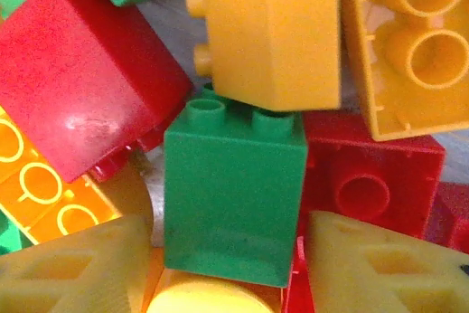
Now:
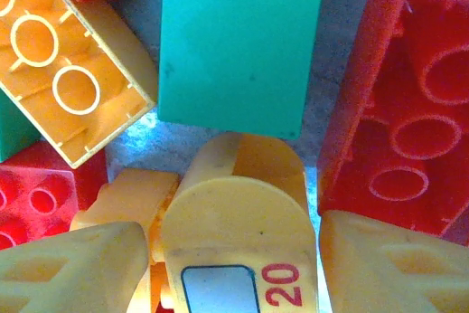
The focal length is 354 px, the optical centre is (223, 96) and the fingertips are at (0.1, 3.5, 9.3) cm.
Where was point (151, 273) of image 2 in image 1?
out of view
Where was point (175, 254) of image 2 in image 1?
out of view
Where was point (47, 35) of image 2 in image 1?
[52, 180]
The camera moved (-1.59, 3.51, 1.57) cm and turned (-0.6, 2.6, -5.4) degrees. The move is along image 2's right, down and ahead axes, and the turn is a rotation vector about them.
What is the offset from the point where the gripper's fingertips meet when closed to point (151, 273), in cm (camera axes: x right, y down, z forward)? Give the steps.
In image 1: out of view, so can't triangulate
Depth ≈ 9.5 cm
Right of the camera = (x − centre x) × depth ÷ focal length = (151 − 223) × 9.5 ÷ 354 = -1.9 cm
Down from the camera = (y − centre y) × depth ÷ focal length = (273 − 96) × 9.5 ÷ 354 = 4.8 cm
Offset = (right, down, depth) − fingertips = (-1.9, 4.8, 9.5) − (0.1, 3.5, 9.3) = (-2.0, 1.3, 0.2) cm
Would the fingertips close on that exact spot? maybe
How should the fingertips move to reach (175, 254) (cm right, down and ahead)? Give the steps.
In image 1: out of view, so can't triangulate
Depth ≈ 8.7 cm
Right of the camera = (x − centre x) × depth ÷ focal length = (175 − 223) × 8.7 ÷ 354 = -1.2 cm
Down from the camera = (y − centre y) × depth ÷ focal length = (254 − 96) × 8.7 ÷ 354 = 3.9 cm
Offset = (right, down, depth) − fingertips = (-1.2, 3.9, 8.7) − (0.1, 3.5, 9.3) = (-1.3, 0.4, -0.6) cm
Would the fingertips close on that exact spot? yes
